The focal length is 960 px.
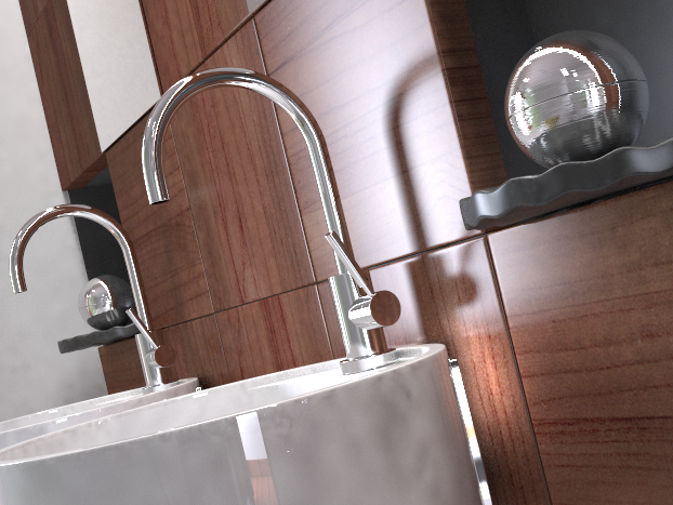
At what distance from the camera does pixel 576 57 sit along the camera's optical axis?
650 millimetres

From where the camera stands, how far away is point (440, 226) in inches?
34.5

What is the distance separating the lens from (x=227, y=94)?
1.21m

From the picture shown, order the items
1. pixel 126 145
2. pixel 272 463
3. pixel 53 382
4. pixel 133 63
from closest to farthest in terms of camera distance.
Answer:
pixel 272 463
pixel 133 63
pixel 126 145
pixel 53 382

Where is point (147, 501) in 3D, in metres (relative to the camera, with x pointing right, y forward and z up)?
(-0.13, 0.65, -0.17)

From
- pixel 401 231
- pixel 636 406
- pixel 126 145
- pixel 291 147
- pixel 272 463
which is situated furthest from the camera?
pixel 126 145

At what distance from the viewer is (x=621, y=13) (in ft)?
2.63

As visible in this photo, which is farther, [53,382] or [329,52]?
[53,382]

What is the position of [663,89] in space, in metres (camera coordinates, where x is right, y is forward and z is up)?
(0.27, 0.78, 0.13)

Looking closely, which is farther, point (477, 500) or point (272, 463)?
point (477, 500)

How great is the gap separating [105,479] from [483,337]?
356mm

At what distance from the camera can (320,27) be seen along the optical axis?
994mm

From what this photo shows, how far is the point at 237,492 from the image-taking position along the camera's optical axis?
65cm

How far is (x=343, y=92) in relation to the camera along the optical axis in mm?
979

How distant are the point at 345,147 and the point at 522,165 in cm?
21

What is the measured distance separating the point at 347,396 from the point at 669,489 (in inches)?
9.7

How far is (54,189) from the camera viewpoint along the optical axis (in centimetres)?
192

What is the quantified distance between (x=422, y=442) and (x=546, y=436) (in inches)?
5.3

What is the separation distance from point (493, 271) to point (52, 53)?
126 cm

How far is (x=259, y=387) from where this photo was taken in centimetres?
104

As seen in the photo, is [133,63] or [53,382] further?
[53,382]

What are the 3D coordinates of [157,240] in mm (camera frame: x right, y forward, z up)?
(-281, 1517, 19)

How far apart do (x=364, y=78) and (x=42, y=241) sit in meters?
1.14
